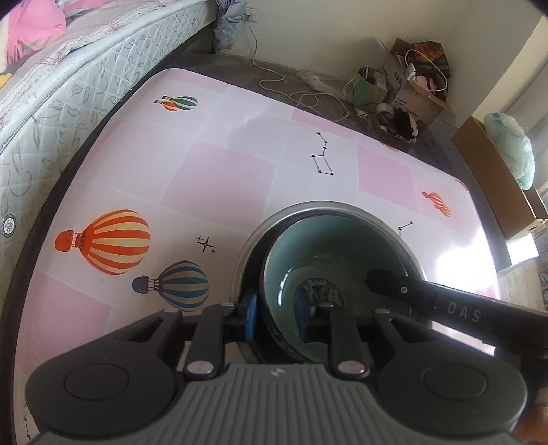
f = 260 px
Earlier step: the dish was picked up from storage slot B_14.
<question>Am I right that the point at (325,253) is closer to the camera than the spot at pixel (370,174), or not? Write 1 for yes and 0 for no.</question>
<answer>1</answer>
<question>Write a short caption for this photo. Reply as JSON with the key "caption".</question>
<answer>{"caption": "A black gripper holding a greenish dish over a pink and white surface printed with hot-air balloons"}</answer>
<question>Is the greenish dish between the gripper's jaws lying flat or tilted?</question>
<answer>Tilted on its side</answer>
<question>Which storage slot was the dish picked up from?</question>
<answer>The dish was picked up from storage slot B_14.</answer>
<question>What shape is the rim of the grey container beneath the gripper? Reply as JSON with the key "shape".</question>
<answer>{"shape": "round"}</answer>
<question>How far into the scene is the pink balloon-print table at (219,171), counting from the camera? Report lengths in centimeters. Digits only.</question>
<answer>25.8</answer>
